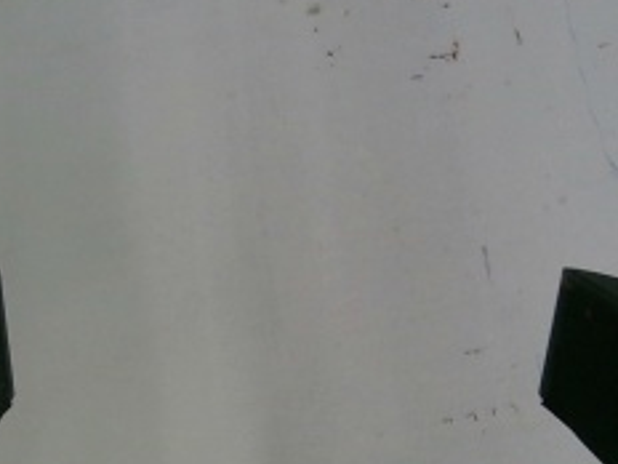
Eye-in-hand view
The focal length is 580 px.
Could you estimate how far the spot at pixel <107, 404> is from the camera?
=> About 24.0 centimetres.
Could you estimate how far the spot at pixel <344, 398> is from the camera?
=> About 25.3 centimetres.
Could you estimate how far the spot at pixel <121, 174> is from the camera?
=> About 25.5 centimetres.
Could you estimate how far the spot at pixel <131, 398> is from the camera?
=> About 24.1 centimetres.
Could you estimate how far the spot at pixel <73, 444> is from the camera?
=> About 23.5 centimetres.
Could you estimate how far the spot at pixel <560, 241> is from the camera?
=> About 27.6 centimetres.
